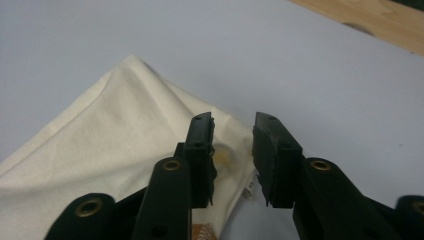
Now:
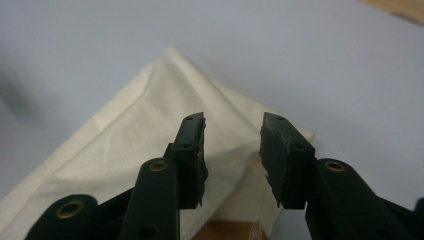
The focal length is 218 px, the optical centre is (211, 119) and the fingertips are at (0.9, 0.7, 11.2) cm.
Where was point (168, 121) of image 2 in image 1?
[120, 126]
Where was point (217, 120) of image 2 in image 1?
[171, 124]
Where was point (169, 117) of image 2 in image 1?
[122, 123]
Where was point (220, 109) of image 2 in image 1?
[175, 114]
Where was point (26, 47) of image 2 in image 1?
out of view
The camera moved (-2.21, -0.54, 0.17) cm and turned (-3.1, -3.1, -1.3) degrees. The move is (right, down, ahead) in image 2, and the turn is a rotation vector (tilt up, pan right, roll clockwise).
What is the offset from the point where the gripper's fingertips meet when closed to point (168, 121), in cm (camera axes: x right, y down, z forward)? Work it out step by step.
Same point in image 1: (120, 126)
Lens distortion: small
Without the rotation = (120, 126) rotated by (3.1, 3.1, 1.3) degrees = (134, 112)
Shift in x = 134 - 168 = -34 px
Pixels from centre = 134 - 211 = -77 px
Depth = (focal length * move right - pixels from centre * move ahead) / shift = (218 * (-2.21) - (-77) * 0.17) / (-34) = (-481.78 - (-13.09)) / (-34) = -468.69 / (-34) = 13.8 cm
Right of the camera = (x - centre x) * depth / focal length = (168 - 211) * 13.8 / 218 = -2.7 cm
Down from the camera = (y - centre y) * depth / focal length = (121 - 119) * 13.8 / 218 = 0.1 cm
From the fingertips = (right, down, depth) - fingertips = (-2.7, 0.1, 13.8) - (0.9, 0.7, 11.2) = (-3.6, -0.6, 2.6) cm
Between the fingers? no
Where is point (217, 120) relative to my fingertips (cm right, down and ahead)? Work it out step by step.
Same point in image 1: (171, 124)
Lens distortion: small
Without the rotation = (171, 124) rotated by (3.1, 3.1, 1.3) degrees = (183, 111)
Shift in x = 183 - 217 = -34 px
Pixels from centre = 183 - 211 = -28 px
Depth = (focal length * move right - pixels from centre * move ahead) / shift = (218 * (-2.21) - (-28) * 0.17) / (-34) = (-481.78 - (-4.76)) / (-34) = -477.02 / (-34) = 14.0 cm
Right of the camera = (x - centre x) * depth / focal length = (217 - 211) * 14.0 / 218 = 0.4 cm
Down from the camera = (y - centre y) * depth / focal length = (120 - 119) * 14.0 / 218 = 0.1 cm
From the fingertips = (right, down, depth) - fingertips = (0.4, 0.1, 14.0) - (0.9, 0.7, 11.2) = (-0.5, -0.6, 2.8) cm
Between the fingers? no
